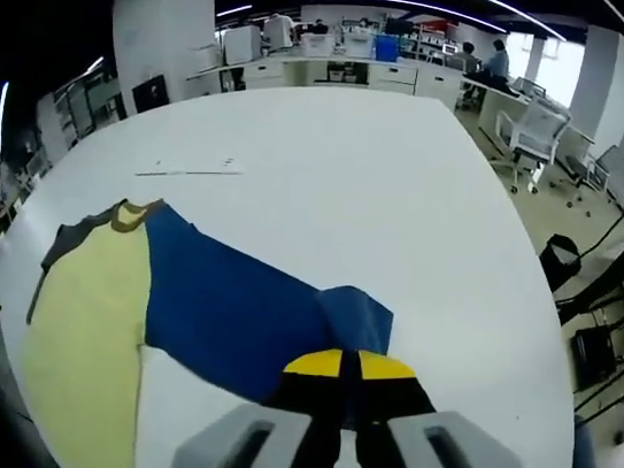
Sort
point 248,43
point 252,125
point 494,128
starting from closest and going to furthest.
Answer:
point 252,125 < point 248,43 < point 494,128

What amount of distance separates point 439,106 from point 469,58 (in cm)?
315.3

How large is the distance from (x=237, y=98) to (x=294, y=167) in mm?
579

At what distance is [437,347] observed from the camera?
163 mm

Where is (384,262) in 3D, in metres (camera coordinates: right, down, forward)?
(0.070, 0.028, 0.227)

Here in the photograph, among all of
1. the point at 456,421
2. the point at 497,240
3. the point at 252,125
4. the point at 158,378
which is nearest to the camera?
the point at 456,421

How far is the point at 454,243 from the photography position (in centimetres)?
23.5

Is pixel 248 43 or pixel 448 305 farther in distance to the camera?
pixel 248 43

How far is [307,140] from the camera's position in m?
0.43

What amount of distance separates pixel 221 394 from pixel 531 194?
2.46 m

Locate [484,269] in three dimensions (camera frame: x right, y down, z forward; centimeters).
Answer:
(17.8, 3.8, 20.4)

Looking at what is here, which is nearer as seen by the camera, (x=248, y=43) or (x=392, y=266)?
(x=392, y=266)

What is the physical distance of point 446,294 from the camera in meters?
0.19

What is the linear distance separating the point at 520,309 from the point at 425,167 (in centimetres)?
26.8

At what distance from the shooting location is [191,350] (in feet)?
0.57

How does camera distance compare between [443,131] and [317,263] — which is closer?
[317,263]

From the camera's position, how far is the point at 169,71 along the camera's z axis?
6.282ft

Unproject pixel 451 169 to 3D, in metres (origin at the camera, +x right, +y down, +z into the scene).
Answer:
(0.232, -0.111, 0.351)

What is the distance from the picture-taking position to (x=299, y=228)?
0.28 meters

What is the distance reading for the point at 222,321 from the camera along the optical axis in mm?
194

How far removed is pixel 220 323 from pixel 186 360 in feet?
0.16

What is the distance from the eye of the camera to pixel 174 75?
198.2 cm

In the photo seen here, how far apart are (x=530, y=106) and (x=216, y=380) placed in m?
2.25
